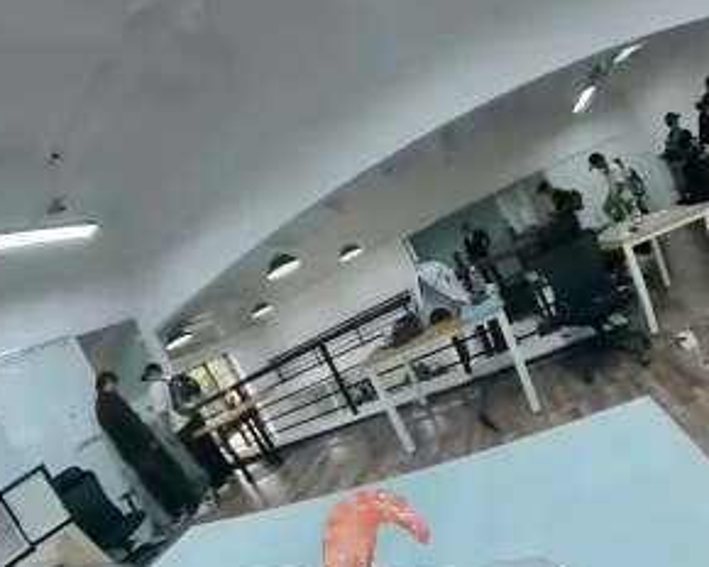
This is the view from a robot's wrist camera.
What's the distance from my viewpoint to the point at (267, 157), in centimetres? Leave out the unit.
354.4

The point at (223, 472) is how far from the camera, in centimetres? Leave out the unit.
346.4

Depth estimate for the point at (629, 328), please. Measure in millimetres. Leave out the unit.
2450

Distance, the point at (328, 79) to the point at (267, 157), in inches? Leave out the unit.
35.1

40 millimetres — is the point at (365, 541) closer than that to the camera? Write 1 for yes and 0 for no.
0

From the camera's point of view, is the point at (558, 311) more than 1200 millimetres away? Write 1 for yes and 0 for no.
1

